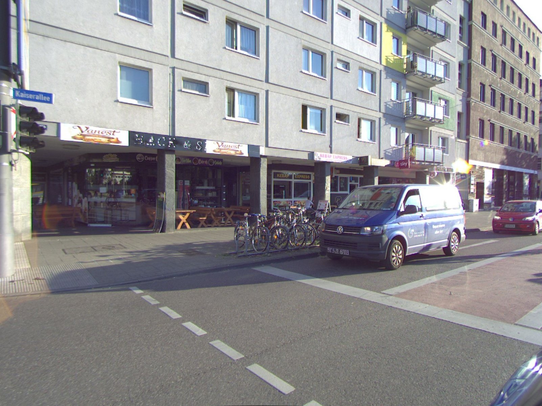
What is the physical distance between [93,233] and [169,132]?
171 inches

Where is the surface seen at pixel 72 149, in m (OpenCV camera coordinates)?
(-8.10, -2.12, 13.47)

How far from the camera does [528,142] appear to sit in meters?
39.1

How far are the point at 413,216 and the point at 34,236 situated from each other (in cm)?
1139

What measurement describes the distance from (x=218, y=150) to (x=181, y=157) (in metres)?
2.65

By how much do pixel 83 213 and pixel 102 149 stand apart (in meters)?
3.55

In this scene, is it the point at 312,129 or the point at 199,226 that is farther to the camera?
the point at 312,129

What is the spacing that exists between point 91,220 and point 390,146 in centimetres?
1731

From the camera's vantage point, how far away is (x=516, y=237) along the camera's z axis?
1322cm

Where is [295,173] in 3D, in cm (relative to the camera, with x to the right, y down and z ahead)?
(172, -200, 2359)

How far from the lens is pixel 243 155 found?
15.7 metres

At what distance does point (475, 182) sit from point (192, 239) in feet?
90.3

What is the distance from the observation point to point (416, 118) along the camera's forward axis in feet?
73.8

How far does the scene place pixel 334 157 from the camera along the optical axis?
17862mm

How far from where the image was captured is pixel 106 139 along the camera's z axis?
35.8 feet

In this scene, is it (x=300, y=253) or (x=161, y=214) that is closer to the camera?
(x=300, y=253)

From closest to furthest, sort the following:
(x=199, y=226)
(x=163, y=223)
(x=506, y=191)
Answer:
(x=163, y=223), (x=199, y=226), (x=506, y=191)

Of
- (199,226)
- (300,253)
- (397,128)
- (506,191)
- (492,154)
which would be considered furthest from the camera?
(506,191)

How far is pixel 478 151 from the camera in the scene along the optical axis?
2977cm

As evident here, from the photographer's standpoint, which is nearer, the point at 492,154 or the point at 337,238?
the point at 337,238

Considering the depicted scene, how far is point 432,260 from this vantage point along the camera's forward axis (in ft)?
27.8

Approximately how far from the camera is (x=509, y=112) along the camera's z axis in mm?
34197

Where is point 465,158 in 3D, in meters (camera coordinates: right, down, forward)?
(16.23, -3.59, 28.52)
